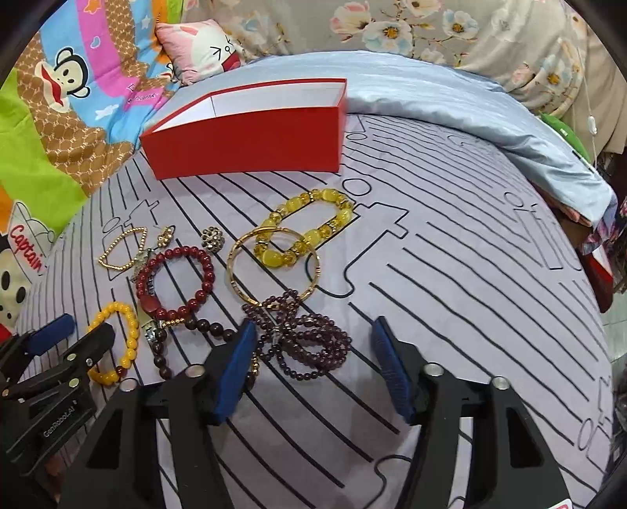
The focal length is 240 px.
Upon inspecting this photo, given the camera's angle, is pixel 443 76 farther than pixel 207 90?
Yes

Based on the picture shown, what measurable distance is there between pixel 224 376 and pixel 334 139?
0.634ft

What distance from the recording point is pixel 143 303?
0.126 meters

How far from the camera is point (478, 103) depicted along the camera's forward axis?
0.395 meters

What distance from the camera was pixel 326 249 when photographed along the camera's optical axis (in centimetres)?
16.1

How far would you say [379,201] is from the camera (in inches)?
7.40

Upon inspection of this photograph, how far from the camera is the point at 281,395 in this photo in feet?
0.348

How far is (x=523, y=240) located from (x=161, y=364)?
0.283 m

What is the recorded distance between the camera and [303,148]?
0.201 metres

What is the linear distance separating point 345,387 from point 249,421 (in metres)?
0.051

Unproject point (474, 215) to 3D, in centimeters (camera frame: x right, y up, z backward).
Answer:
(13.7, 4.1, -17.4)

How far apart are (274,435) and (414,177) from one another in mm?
233

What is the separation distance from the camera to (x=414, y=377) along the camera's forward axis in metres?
0.072

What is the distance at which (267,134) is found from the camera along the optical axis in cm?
19.1

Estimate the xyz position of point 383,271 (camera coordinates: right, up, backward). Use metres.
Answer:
(0.043, -0.005, -0.147)

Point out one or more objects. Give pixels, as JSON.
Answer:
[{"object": "purple bead strand", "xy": [309, 340]}, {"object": "pale yellow bracelet", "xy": [309, 227]}]

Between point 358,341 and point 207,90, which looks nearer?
point 358,341
